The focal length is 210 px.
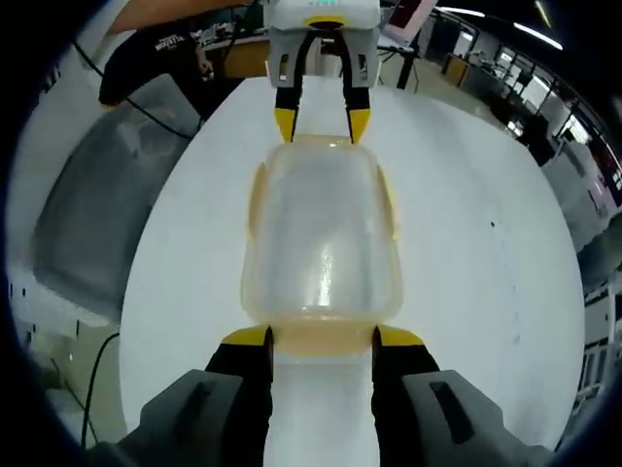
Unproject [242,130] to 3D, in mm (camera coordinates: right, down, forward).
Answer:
(-149, -206, 343)

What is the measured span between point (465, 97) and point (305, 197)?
4.862m

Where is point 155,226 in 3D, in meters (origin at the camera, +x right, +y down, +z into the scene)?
(-0.249, -0.016, 0.242)

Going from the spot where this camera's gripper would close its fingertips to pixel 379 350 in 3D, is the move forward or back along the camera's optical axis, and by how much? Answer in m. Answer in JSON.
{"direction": "back", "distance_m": 0.047}

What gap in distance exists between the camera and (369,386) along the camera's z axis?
172 mm

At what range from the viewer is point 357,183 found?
0.732ft

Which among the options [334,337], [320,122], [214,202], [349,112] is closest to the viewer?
[334,337]

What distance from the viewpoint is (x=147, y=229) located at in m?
0.240

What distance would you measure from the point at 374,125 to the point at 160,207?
42.2cm

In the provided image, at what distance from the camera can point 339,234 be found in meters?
0.200

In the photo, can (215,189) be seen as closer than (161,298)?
No

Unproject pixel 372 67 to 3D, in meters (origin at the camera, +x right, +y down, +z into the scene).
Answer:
(0.047, -0.148, 0.131)

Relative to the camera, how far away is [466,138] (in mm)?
402

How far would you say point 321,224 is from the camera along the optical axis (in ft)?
0.671

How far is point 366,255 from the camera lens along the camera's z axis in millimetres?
192

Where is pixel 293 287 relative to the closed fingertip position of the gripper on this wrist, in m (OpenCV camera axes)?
(-0.034, -0.010, 0.054)

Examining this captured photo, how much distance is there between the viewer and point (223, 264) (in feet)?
0.740

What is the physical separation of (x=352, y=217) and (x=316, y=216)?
0.119 ft

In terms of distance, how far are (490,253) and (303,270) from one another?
0.296m

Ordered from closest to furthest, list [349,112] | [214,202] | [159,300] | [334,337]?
[334,337] → [349,112] → [159,300] → [214,202]

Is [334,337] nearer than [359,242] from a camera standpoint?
Yes

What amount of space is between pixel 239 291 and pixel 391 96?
59.0 cm

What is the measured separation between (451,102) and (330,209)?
151.12 inches

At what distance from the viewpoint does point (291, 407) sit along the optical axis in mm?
158

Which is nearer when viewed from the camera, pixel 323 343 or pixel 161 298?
pixel 323 343

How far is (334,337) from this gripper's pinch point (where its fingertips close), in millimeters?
14

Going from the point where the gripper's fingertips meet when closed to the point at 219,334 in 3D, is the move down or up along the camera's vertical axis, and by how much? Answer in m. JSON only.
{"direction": "down", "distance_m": 0.051}
